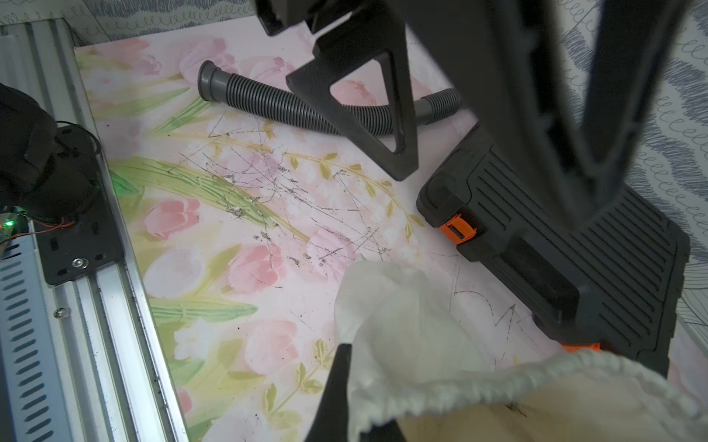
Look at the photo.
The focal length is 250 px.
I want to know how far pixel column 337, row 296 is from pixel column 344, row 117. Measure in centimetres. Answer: 25.5 centimeters.
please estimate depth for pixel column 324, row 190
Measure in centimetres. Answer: 38.7 centimeters.
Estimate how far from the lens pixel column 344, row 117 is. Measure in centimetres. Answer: 12.8 centimeters.
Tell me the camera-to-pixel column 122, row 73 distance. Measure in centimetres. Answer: 39.1 centimeters.
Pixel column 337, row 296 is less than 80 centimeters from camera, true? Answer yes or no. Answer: Yes.
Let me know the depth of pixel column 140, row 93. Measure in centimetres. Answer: 38.5 centimeters.
